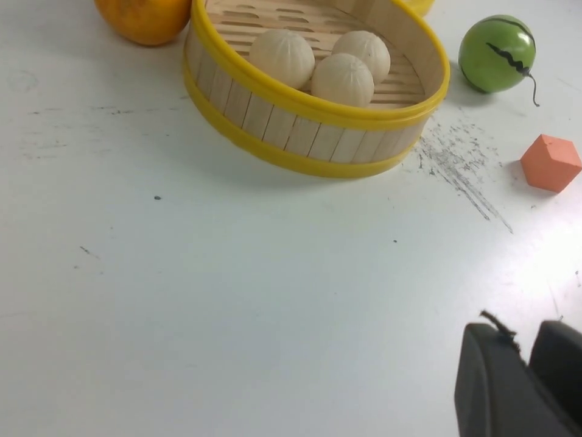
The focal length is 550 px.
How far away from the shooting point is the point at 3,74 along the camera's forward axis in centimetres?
41.4

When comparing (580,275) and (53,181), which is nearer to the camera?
(53,181)

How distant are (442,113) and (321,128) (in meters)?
0.20

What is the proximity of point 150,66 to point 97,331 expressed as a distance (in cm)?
24.5

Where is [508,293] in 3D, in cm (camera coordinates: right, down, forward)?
(16.8, 5.8, 42.2)

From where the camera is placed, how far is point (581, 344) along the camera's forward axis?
104 mm

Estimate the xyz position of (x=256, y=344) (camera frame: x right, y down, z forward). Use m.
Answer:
(-0.021, 0.077, 0.335)

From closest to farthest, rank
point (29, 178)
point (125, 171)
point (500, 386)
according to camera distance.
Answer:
1. point (500, 386)
2. point (29, 178)
3. point (125, 171)

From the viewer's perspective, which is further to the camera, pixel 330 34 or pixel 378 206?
pixel 330 34

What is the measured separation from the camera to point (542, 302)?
427 mm

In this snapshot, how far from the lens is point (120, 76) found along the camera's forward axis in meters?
0.45

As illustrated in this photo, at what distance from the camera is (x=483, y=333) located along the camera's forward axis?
0.348ft

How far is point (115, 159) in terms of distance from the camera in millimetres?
394

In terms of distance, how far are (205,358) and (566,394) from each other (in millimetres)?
249

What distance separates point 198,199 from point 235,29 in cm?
17.9

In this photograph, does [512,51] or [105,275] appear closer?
[105,275]

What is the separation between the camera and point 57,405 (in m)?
0.28

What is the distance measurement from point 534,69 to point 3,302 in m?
0.62

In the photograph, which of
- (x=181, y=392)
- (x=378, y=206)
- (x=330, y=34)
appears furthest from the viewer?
(x=330, y=34)

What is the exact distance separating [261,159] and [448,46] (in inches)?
13.01

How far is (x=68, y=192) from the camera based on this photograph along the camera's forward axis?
36.5 centimetres

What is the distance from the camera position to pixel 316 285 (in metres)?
0.38

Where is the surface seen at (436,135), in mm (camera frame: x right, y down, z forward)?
(140, -79, 525)
